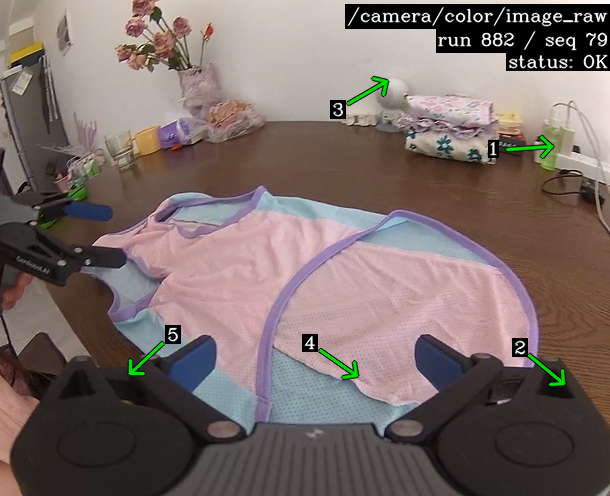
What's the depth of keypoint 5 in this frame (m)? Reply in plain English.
Keypoint 5 lies at roughly 0.070 m from the camera.
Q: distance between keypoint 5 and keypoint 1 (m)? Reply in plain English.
Measured in 3D, the distance from keypoint 5 to keypoint 1 is 0.677 m.
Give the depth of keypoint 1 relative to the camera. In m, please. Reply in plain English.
The picture puts keypoint 1 at a depth of 0.439 m.
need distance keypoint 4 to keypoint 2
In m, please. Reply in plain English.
Keypoint 4 and keypoint 2 sit about 0.164 m from each other.
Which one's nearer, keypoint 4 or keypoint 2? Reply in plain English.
Looking at keypoint 4 and keypoint 2, the camera sits closer to keypoint 2.
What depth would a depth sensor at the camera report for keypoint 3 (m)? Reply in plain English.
Relative to the camera, keypoint 3 sits at a depth of 0.647 m.
